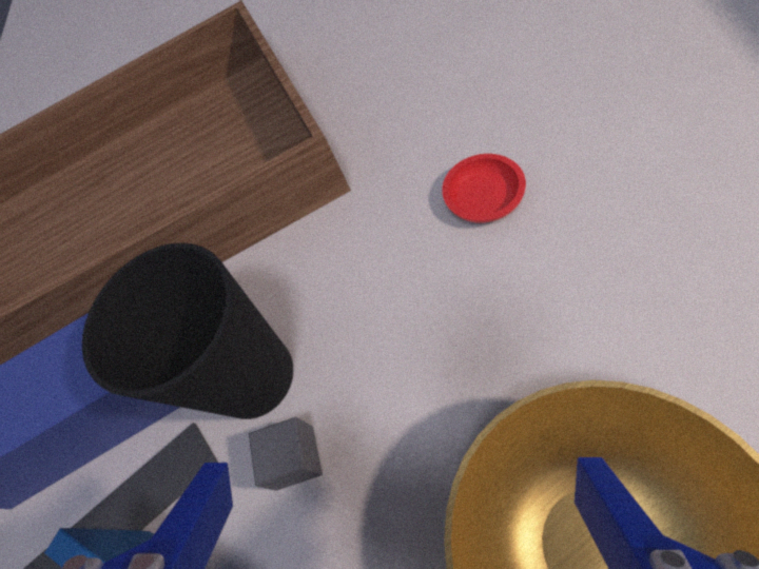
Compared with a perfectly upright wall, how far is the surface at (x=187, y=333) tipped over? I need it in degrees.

7 degrees

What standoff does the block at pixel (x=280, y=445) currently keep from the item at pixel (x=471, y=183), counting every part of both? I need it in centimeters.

17.0 centimetres

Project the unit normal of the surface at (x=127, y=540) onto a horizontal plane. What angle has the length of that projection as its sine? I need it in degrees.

90 degrees

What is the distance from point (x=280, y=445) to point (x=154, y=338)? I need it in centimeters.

9.8 centimetres

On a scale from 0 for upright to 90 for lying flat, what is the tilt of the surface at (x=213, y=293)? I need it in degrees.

7 degrees

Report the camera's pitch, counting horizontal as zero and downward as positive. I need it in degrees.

60 degrees

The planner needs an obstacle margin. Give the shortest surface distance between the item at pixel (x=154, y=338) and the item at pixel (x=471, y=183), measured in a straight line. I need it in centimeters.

14.6 centimetres

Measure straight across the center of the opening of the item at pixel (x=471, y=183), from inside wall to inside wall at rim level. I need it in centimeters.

4.8 centimetres

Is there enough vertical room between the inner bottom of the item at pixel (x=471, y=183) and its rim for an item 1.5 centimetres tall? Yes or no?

No

